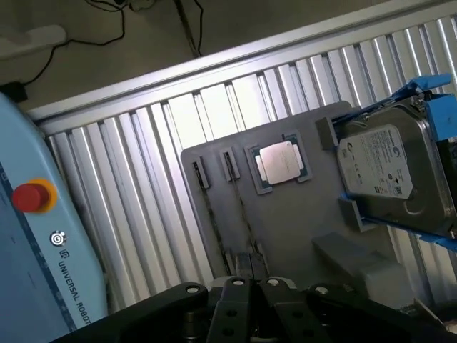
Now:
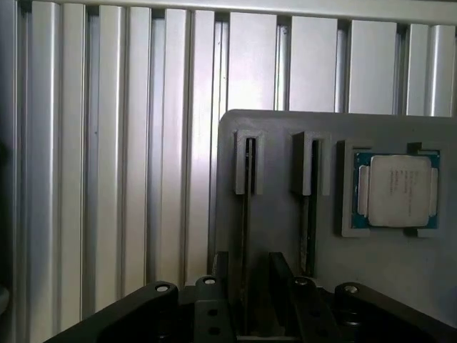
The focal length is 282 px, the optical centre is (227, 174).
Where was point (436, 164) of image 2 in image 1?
[295, 142]
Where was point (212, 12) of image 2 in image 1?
[158, 103]
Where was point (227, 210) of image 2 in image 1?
[198, 200]
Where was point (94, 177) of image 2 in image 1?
[128, 206]
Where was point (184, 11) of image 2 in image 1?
[145, 108]
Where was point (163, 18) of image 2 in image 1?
[136, 115]
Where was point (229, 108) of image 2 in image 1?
[183, 148]
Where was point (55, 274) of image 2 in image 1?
[124, 261]
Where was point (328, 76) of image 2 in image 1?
[229, 114]
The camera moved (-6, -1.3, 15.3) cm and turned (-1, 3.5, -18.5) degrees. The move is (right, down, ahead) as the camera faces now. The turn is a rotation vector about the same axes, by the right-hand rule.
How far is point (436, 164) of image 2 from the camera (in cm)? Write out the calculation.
In image 1: (295, 142)
Lens distortion: small
With the camera's turn undone = (295, 142) rotated by (1, -3.5, 18.5) degrees = (285, 158)
Parallax in x = 285 − 436 = -151 px
Pixels from centre = 285 − 227 = 58 px
Depth = (focal length × move right − pixels from centre × move ahead) ÷ parallax = (282 × (-6) − 58 × 15.3) ÷ (-151) = (-1692 − 887.4) ÷ (-151) = -2579.4 ÷ (-151) = 17.1 cm
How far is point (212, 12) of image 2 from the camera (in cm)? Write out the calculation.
In image 1: (158, 103)
Lens distortion: small
With the camera's turn undone = (158, 103) rotated by (1, -3.5, 18.5) degrees = (167, 75)
Parallax in y = 75 − 12 = 63 px
Pixels from centre = 75 − 174 = -99 px
Depth = (focal length × move down − pixels from centre × move ahead) ÷ parallax = (282 × (-1.3) − (-99) × 15.3) ÷ 63 = (-366.6 − (-1514.7)) ÷ 63 = 1148.1 ÷ 63 = 18.2 cm
